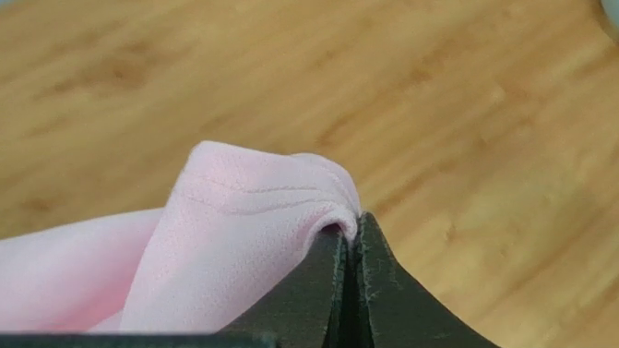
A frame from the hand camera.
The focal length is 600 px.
the spot at pixel (x=372, y=179) behind the spot at pixel (x=257, y=312) (depth) (mm) ... 538
distance the spot at pixel (x=604, y=64) to the spot at pixel (x=372, y=179) (mm) ... 330
far object the spot at pixel (x=464, y=264) vs the spot at pixel (x=255, y=56) ... spot at pixel (x=255, y=56)
the spot at pixel (x=505, y=163) depth estimate (mm) ... 634
spatial distance the spot at pixel (x=505, y=163) to the spot at pixel (x=257, y=312) (mm) ... 593
the spot at pixel (x=577, y=43) z distance from camera (mm) ... 704
